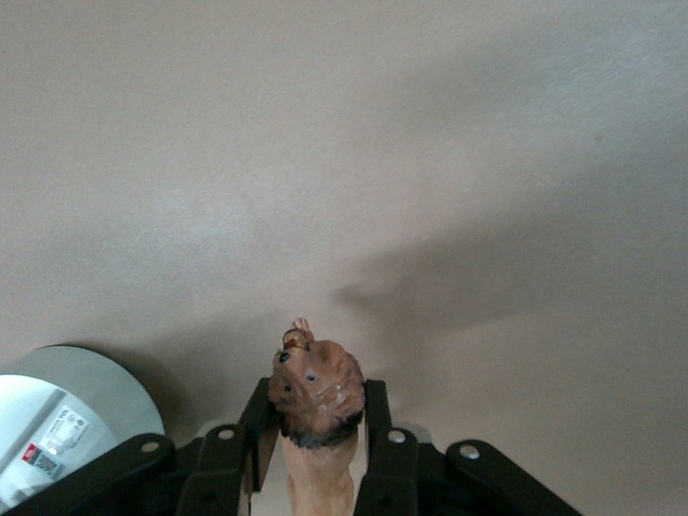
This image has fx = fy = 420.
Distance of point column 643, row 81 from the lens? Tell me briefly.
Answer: Maybe 19 cm.
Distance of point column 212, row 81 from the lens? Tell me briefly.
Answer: It's roughly 21 cm from the lens.
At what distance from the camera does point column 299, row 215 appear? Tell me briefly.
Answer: Roughly 22 cm from the viewpoint.
